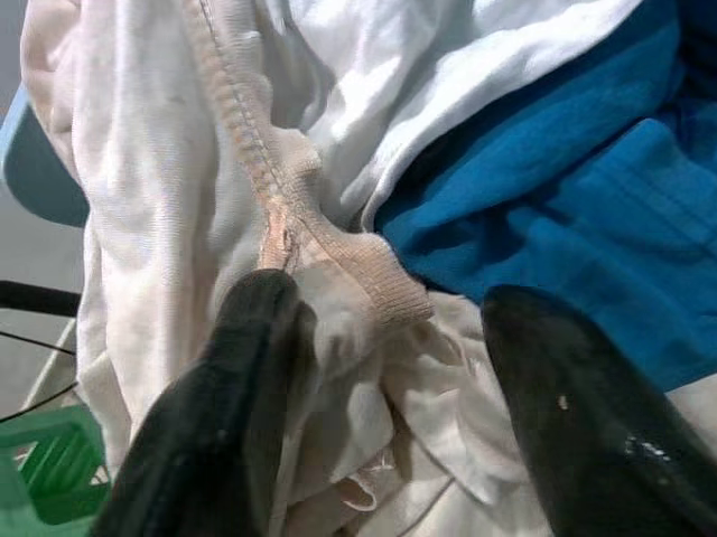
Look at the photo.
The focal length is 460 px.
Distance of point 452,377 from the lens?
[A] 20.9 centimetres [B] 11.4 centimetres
[B]

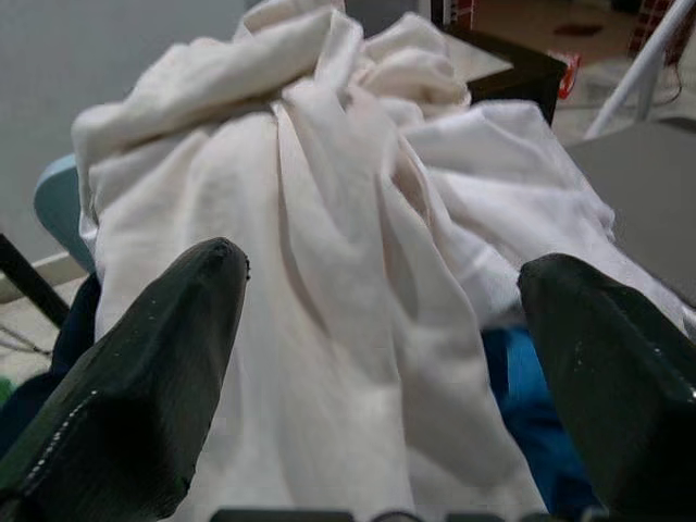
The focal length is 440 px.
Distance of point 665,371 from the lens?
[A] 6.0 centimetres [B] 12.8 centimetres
[A]

